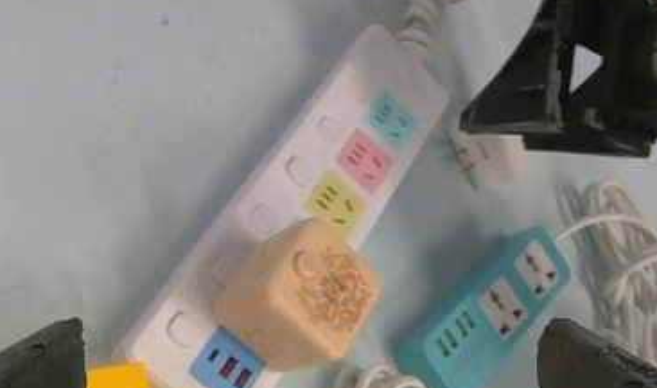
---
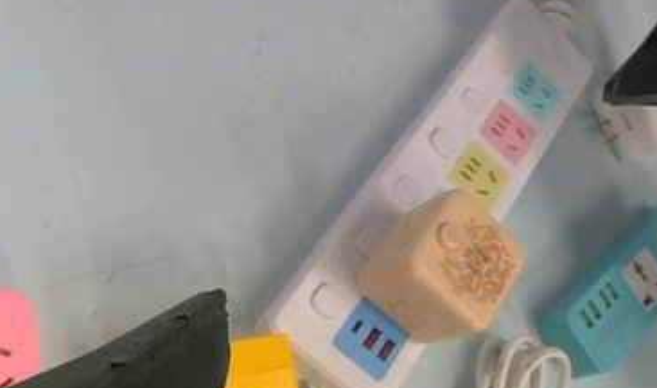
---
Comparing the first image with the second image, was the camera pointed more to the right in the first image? yes
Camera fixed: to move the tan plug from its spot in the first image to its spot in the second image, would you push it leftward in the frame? no
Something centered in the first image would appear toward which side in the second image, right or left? right
